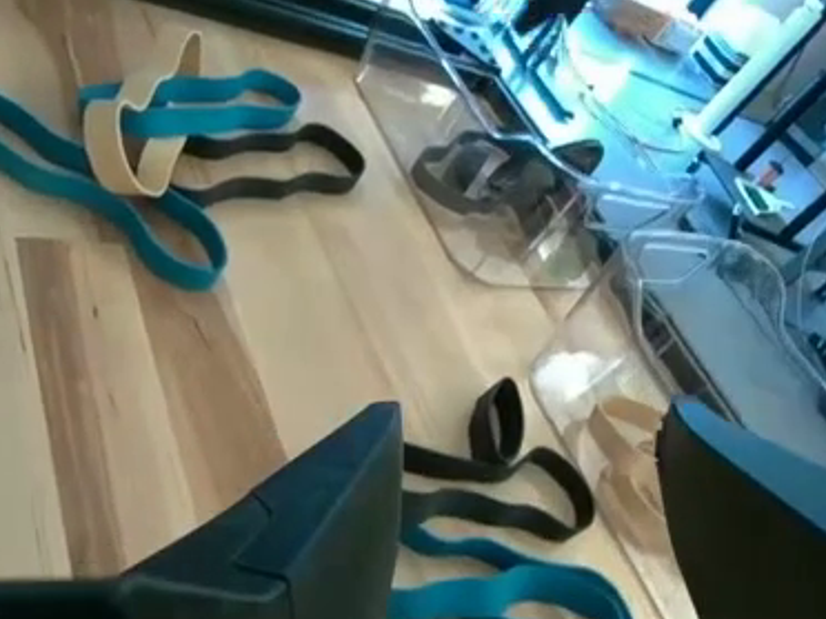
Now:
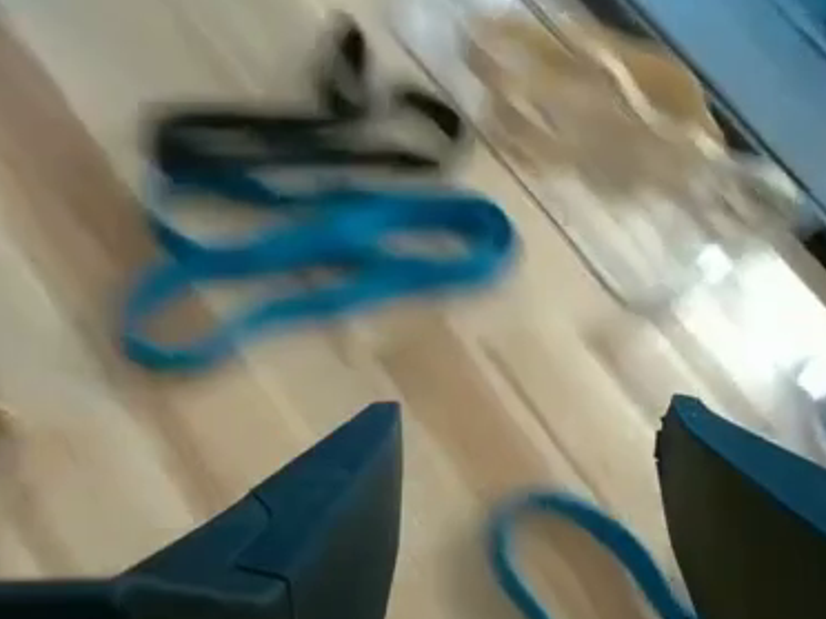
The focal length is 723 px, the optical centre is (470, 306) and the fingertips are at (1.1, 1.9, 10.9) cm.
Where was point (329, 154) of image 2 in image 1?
[481, 508]
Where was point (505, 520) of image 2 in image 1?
out of view
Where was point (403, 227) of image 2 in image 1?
[530, 600]
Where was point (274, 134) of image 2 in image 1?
[439, 481]
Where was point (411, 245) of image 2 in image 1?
[534, 617]
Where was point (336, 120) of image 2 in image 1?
[487, 470]
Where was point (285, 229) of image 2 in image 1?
[441, 584]
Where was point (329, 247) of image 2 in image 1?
[473, 610]
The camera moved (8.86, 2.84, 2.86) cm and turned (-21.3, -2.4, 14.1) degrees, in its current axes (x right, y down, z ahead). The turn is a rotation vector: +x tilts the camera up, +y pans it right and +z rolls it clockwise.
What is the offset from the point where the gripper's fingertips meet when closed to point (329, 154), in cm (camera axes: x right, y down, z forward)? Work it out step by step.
Same point in image 1: (481, 508)
Lens distortion: small
With the camera's turn undone = (481, 508) rotated by (21.3, 2.4, -14.1) degrees = (525, 225)
Disparity in x = 525 - 329 = 196 px
Pixels from centre = 525 - 470 = 55 px
Depth = (focal length × move right - pixels from centre × move ahead) / disparity = (723 × 8.86 - 55 × 2.86) / 196 = (6405.78 - 157.3) / 196 = 6248.48 / 196 = 31.9 cm
Right of the camera = (x - centre x) × depth / focal length = (329 - 470) × 31.9 / 723 = -6.2 cm
Down from the camera = (y - centre y) × depth / focal length = (154 - 306) × 31.9 / 723 = -6.7 cm
From the fingertips = (right, down, depth) - fingertips = (-6.2, -6.7, 31.9) - (1.1, 1.9, 10.9) = (-7.3, -8.6, 21.0) cm
Is that point where the fingertips would close? no
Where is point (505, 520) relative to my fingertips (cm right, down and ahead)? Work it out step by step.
Same point in image 1: out of view, so can't triangulate
Estimated depth ≈ 27.3 cm
Right of the camera = (x - centre x) × depth / focal length = (505 - 470) × 27.3 / 723 = 1.3 cm
Down from the camera = (y - centre y) × depth / focal length = (520 - 306) × 27.3 / 723 = 8.1 cm
From the fingertips = (right, down, depth) - fingertips = (1.3, 8.1, 27.3) - (1.1, 1.9, 10.9) = (0.2, 6.2, 16.4) cm
Is that point where the fingertips would close? no
